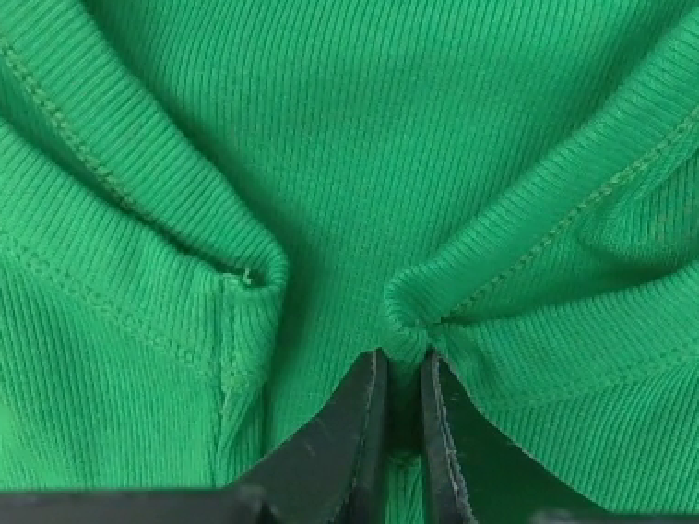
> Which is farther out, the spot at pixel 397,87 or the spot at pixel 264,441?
the spot at pixel 264,441
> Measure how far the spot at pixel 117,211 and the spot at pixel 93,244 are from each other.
around 0.4 in
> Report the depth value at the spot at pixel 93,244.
around 6.4 in
